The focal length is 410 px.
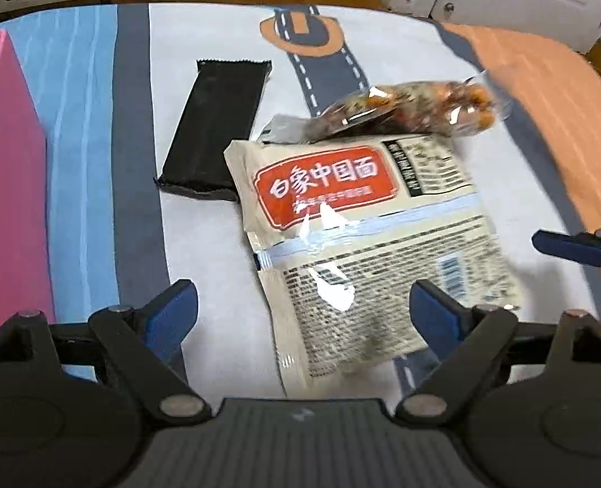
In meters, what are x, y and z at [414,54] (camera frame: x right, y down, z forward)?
(0.116, -0.188, 0.375)

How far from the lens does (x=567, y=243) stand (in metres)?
0.214

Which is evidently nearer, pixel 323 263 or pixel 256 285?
pixel 323 263

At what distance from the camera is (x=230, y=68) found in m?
0.299

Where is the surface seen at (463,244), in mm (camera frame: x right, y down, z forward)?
(97, 2, 235)

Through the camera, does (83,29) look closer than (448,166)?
No

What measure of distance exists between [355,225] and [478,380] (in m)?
0.152

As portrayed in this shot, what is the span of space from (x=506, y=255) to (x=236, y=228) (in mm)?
195

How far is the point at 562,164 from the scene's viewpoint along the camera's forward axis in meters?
0.330

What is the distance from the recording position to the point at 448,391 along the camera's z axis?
0.222 feet

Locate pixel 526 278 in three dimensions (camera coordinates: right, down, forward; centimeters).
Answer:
(16.6, 3.0, 27.4)

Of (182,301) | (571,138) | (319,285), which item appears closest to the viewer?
(182,301)

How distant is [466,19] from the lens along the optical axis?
1179 mm

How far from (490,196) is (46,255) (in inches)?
12.81

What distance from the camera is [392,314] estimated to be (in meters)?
0.212

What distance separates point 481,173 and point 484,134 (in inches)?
1.87

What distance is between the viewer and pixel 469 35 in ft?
1.366

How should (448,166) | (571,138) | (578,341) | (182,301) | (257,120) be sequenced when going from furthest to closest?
(571,138) > (257,120) > (448,166) > (182,301) > (578,341)

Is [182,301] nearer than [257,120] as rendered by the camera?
Yes

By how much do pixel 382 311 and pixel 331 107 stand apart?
0.118m

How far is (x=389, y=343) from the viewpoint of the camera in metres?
0.209

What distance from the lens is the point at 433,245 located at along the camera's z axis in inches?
8.92

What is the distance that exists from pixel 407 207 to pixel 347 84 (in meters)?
0.163
